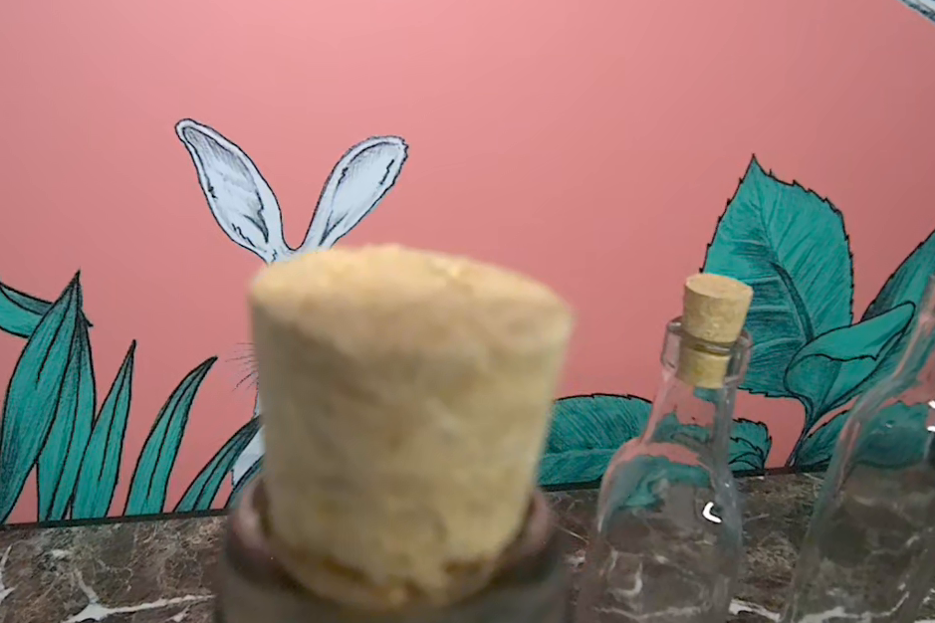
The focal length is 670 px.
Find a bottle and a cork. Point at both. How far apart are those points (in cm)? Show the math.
Bottle: pixel (896, 485), depth ≈ 32.3 cm
Cork: pixel (717, 298), depth ≈ 23.5 cm
Gap across the image ≈ 15.5 cm
Depth gap = 32.3 - 23.5 = 8.8 cm
Distance = sqrt(gap across the image^2 + depth gap^2) = sqrt(15.5^2 + 8.8^2) = 17.8 cm
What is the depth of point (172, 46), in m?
0.450
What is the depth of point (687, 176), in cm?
54.6
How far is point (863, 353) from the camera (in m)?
0.639
